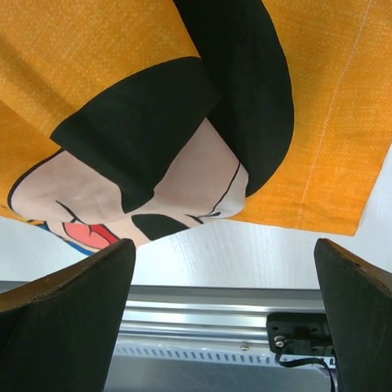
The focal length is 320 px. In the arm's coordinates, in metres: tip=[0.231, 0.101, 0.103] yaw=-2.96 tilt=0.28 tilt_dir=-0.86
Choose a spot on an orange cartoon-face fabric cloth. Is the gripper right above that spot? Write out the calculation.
Orange cartoon-face fabric cloth: at (94, 57)
Where the gripper would land: (241, 162)
Error right in the picture ≈ -0.060 m
Error up in the picture ≈ 0.073 m
Picture right, in the arm's axes = (cos(yaw), sin(yaw)) = (cos(-2.96), sin(-2.96)) = (-0.984, -0.181)
Picture up, in the arm's axes = (-sin(yaw), cos(yaw)) = (0.181, -0.984)
Move = error right · picture right + error up · picture up = -0.060 · (-0.984, -0.181) + 0.073 · (0.181, -0.984) = (0.072, -0.061) m
Target = tip + move = (0.231, 0.101) + (0.072, -0.061) = (0.303, 0.040) m
Length of the move = √(0.072² + (-0.061)²) = 0.094 m
Lined up (within 0.02 m)? 0.094 ≥ 0.02, so no
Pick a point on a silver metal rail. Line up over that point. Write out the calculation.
Silver metal rail: at (208, 314)
Where the gripper would land: (241, 162)
Error right in the picture ≈ -0.032 m
Error up in the picture ≈ -0.212 m
Picture right, in the arm's axes = (cos(yaw), sin(yaw)) = (cos(-2.96), sin(-2.96)) = (-0.984, -0.181)
Picture up, in the arm's axes = (-sin(yaw), cos(yaw)) = (0.181, -0.984)
Move = error right · picture right + error up · picture up = -0.032 · (-0.984, -0.181) + (-0.212) · (0.181, -0.984) = (-0.007, 0.214) m
Target = tip + move = (0.231, 0.101) + (-0.007, 0.214) = (0.224, 0.315) m
Length of the move = √((-0.007)² + 0.214²) = 0.214 m
Lined up before the move (within 0.02 m)? 0.214 ≥ 0.02, so no
